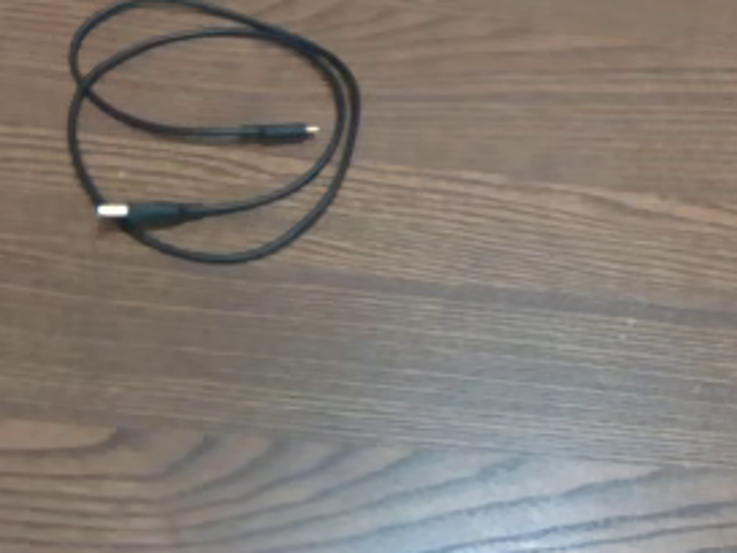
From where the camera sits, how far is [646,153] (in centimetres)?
50.8

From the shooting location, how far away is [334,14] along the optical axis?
1.786 feet

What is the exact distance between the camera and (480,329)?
1.442ft

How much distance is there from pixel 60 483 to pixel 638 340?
282 mm

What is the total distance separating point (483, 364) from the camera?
43.0 centimetres

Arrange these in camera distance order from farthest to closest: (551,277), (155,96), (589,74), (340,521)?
1. (589,74)
2. (155,96)
3. (551,277)
4. (340,521)

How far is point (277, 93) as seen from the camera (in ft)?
1.668

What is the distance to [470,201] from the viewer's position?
481mm

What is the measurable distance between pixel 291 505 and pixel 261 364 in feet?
0.230

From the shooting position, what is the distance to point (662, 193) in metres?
0.493

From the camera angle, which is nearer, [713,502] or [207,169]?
[713,502]

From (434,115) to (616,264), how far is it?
134 mm

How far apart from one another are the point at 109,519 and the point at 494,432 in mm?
175

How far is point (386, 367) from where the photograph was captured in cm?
42.5

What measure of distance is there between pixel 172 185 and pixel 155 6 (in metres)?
0.128

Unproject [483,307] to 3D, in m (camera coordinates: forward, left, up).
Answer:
(0.446, -0.059, -0.016)

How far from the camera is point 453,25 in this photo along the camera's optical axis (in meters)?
0.548

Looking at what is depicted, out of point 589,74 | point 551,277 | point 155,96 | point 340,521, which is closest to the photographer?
point 340,521

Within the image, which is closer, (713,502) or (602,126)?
(713,502)

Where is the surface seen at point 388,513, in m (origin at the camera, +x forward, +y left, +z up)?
(0.388, -0.010, -0.106)

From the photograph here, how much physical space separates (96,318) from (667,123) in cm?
34.0

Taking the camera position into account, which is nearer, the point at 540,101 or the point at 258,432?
the point at 258,432

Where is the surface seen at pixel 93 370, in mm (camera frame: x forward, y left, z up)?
(415, 124, -43)
